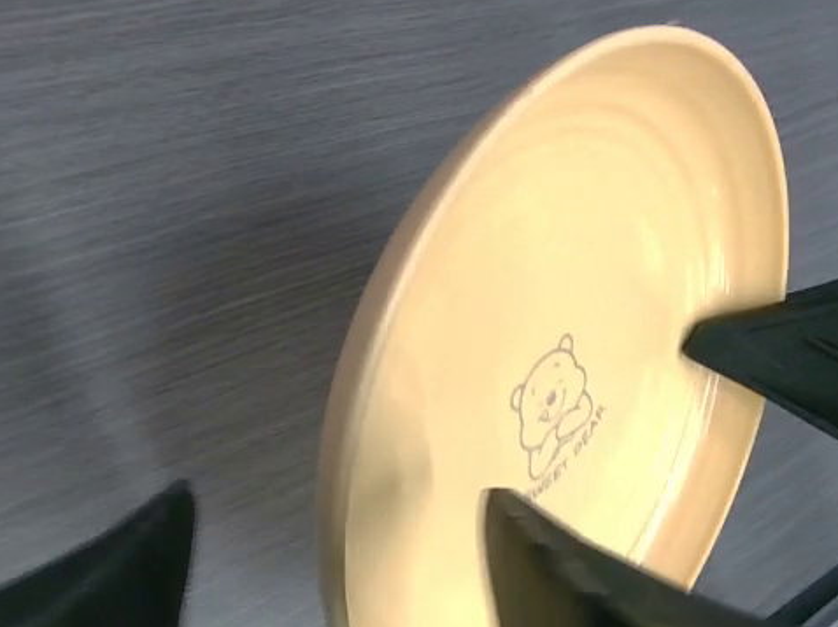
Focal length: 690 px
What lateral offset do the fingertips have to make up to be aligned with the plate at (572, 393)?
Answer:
right: 6.8 cm
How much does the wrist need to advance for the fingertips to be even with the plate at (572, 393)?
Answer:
5.6 cm
